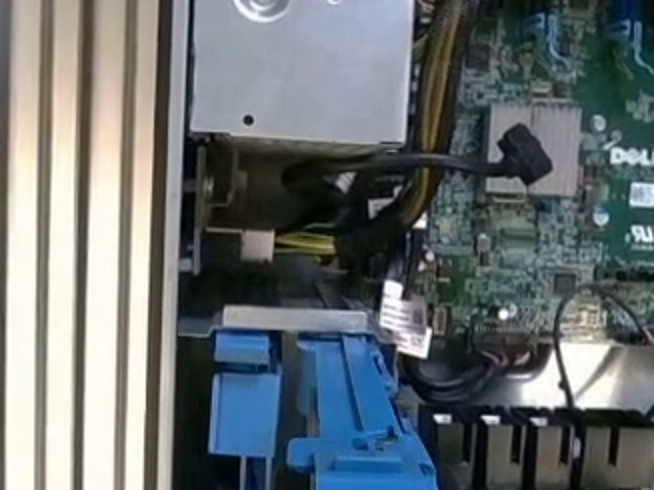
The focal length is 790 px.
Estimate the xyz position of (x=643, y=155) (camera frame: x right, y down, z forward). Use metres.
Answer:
(0.156, -0.044, 0.393)

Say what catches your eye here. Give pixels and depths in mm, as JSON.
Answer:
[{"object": "ribbed table", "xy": [47, 187], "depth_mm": 387}, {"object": "disk", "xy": [369, 477], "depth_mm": 124}]

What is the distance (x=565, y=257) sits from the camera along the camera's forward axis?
394mm

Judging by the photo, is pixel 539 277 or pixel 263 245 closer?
pixel 263 245

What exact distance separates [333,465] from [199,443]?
14.7cm

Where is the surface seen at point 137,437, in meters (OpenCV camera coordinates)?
(-0.097, 0.098, 0.397)

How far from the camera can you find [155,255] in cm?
22.8

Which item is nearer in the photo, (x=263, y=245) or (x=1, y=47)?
(x=263, y=245)

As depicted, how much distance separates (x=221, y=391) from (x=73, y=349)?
18.0cm

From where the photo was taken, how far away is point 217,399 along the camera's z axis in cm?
24.1

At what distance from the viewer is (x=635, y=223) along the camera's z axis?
1.298 feet

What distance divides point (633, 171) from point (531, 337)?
96 millimetres

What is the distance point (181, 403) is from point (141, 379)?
5.87 inches

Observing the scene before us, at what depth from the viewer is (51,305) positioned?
391 millimetres

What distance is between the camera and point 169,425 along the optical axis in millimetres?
226

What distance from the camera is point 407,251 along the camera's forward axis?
1.091 feet

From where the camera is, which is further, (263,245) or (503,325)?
(503,325)

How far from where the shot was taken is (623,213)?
0.40 metres
